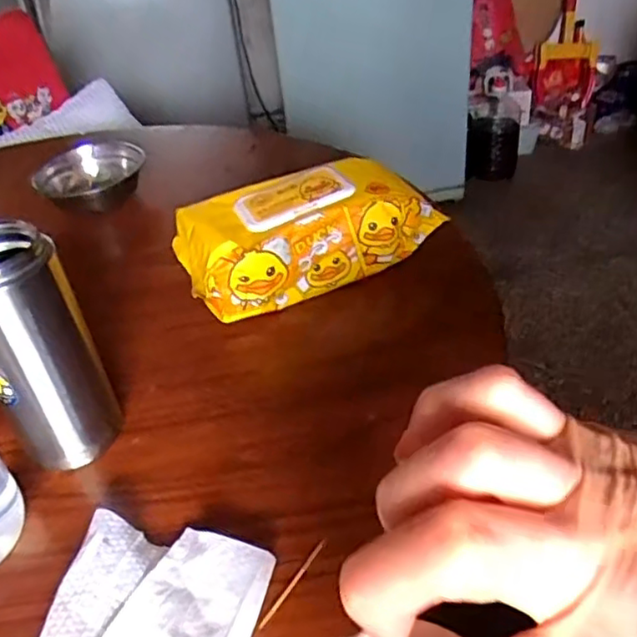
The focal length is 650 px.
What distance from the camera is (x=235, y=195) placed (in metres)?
0.56

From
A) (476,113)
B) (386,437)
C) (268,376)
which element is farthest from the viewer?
(476,113)

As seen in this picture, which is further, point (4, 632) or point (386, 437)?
point (386, 437)

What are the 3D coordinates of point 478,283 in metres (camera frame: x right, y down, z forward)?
(0.142, -0.031, 0.576)

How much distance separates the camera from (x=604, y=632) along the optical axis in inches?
6.22

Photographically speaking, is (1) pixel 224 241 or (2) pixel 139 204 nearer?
(1) pixel 224 241

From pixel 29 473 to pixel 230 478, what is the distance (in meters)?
0.14

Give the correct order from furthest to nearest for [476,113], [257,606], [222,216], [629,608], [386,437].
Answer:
[476,113], [222,216], [386,437], [257,606], [629,608]

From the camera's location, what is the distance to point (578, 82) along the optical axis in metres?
2.42

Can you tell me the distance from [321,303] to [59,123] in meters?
0.72

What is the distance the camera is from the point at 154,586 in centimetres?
34.7

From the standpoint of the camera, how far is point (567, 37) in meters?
2.44

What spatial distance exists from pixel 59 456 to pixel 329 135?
86.95 inches

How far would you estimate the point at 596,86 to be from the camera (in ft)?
7.63

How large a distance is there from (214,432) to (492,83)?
1.99 meters

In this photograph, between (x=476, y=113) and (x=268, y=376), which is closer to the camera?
(x=268, y=376)

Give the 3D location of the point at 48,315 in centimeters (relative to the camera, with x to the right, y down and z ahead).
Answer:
(-15.9, -0.1, 38.2)

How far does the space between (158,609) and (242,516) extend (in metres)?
0.07

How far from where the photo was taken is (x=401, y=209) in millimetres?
533

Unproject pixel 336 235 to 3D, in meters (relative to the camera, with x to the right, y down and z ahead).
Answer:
(0.015, -0.067, 0.525)

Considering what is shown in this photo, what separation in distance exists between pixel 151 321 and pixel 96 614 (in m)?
0.25

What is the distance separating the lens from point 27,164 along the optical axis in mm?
941

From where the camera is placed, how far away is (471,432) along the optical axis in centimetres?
16.8
